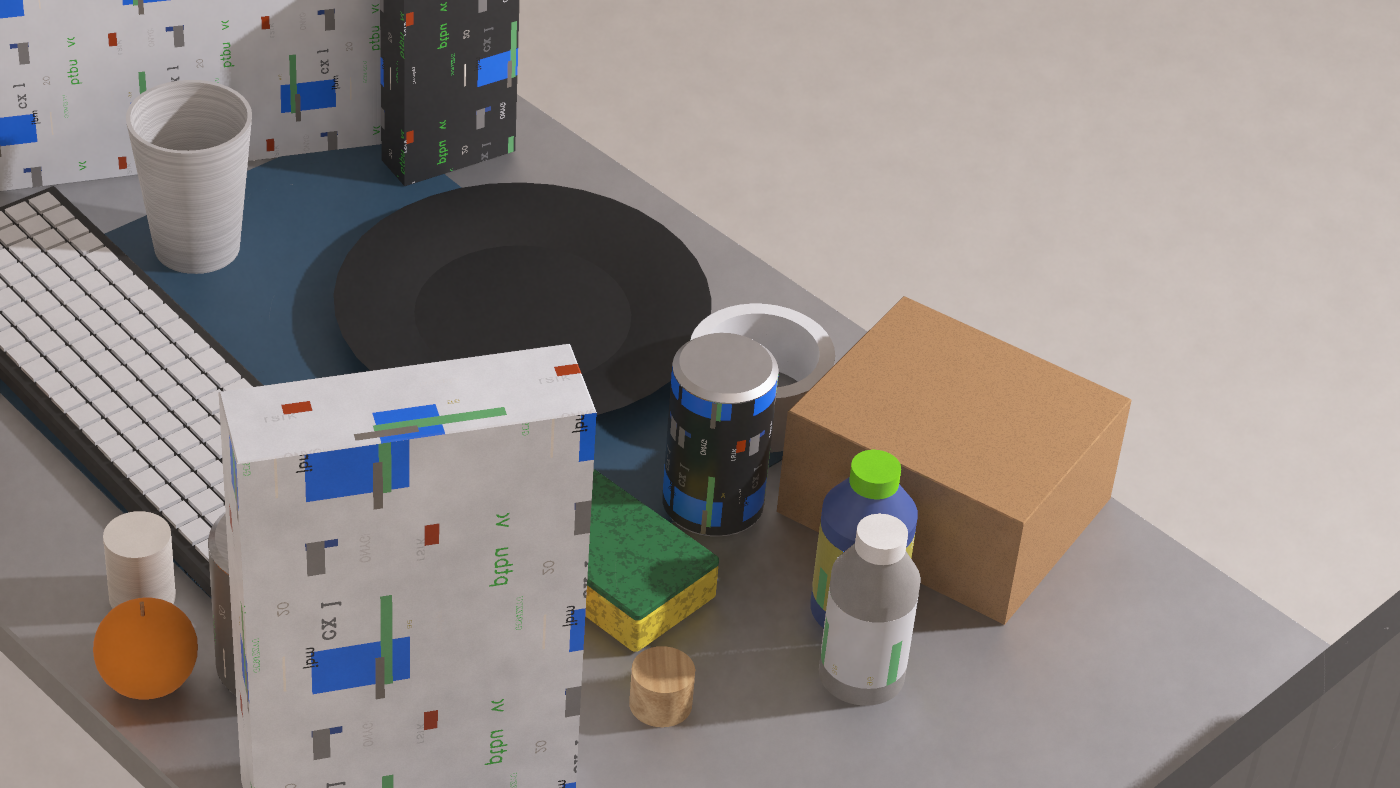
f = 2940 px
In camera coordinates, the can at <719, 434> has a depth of 1.82 m.
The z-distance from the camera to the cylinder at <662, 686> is 1.74 m.
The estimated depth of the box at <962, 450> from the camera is 1.83 m.
